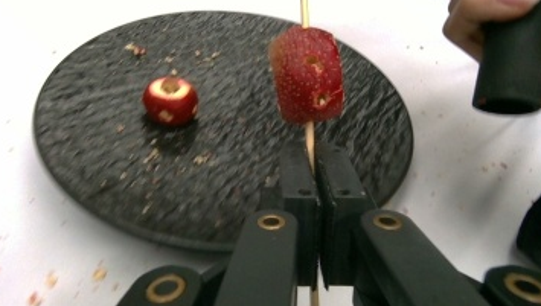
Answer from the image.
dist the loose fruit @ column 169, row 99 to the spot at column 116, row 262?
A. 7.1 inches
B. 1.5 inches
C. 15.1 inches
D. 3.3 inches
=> D
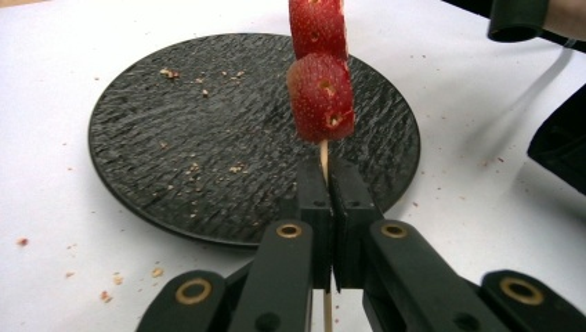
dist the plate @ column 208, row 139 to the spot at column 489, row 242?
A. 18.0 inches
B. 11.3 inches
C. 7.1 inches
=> C
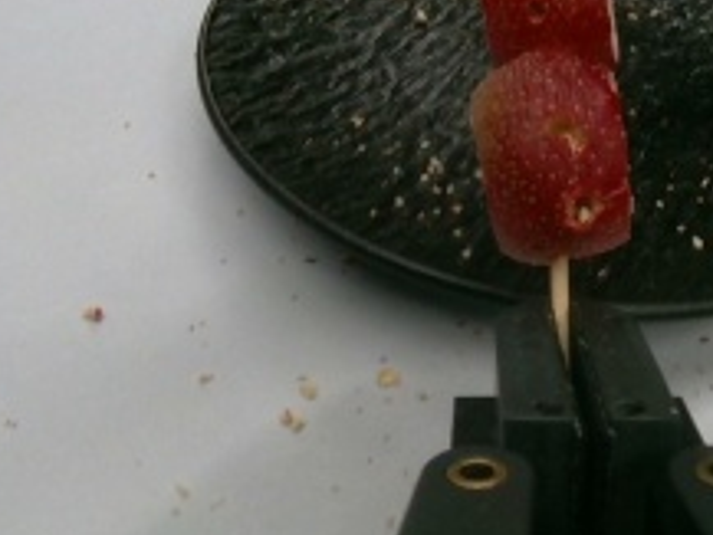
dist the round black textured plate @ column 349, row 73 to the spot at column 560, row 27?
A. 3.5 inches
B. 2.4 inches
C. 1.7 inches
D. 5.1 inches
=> D
